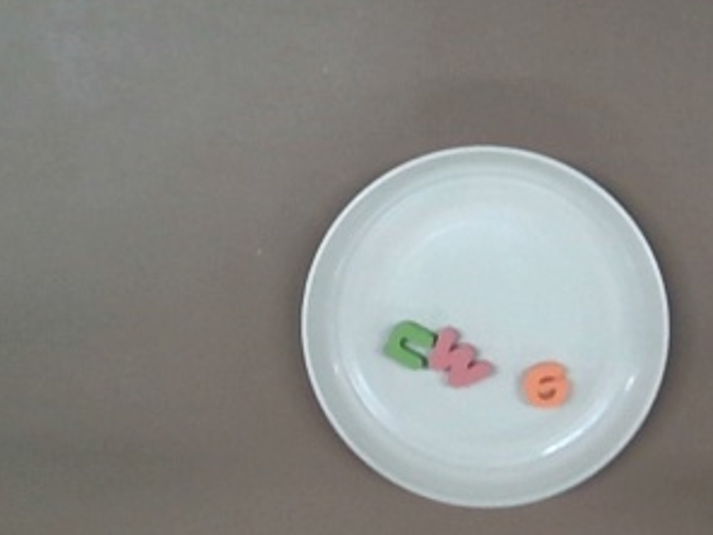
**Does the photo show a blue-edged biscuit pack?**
no

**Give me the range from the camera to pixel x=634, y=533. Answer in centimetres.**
51.8cm

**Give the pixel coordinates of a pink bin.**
not in this picture

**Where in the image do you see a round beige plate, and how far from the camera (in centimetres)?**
x=369, y=256, 52.4cm

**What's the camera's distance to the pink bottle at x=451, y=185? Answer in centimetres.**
no pink bottle visible

